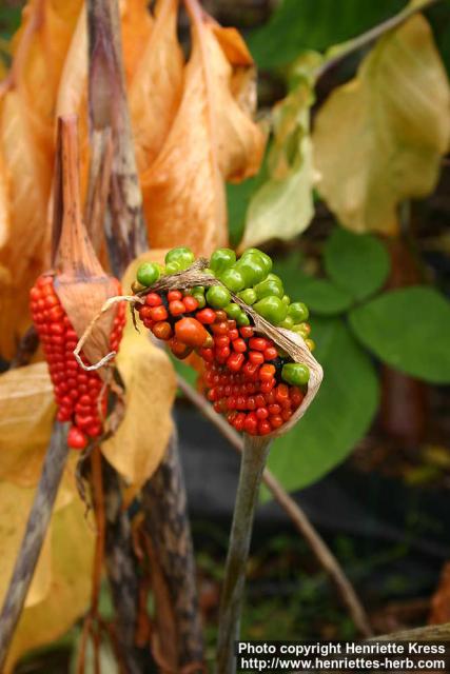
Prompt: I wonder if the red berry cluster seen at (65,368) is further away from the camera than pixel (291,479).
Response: No

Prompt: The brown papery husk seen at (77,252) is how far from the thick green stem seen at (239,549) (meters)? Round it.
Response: My estimate is 0.10m.

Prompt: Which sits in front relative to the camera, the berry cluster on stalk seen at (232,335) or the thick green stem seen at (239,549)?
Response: the berry cluster on stalk

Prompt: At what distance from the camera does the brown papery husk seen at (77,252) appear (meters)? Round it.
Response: Approximately 0.39m.

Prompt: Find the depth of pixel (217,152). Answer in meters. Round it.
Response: Roughly 0.46m.

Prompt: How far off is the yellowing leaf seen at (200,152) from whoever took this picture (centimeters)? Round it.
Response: That's 45cm.

